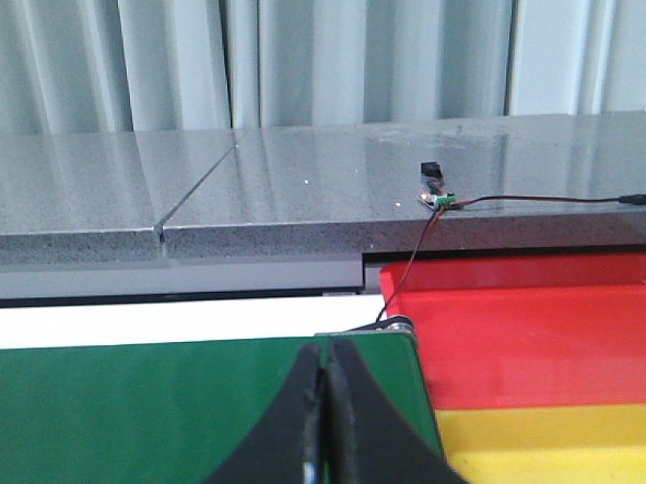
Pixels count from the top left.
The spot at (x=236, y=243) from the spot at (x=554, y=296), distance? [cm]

35.4 centimeters

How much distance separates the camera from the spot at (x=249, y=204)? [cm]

65.4 centimeters

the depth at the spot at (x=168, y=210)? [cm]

64.6 centimeters

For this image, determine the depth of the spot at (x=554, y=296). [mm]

593 millimeters

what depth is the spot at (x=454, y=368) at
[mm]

484 millimeters

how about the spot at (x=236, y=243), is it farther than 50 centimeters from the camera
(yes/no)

yes

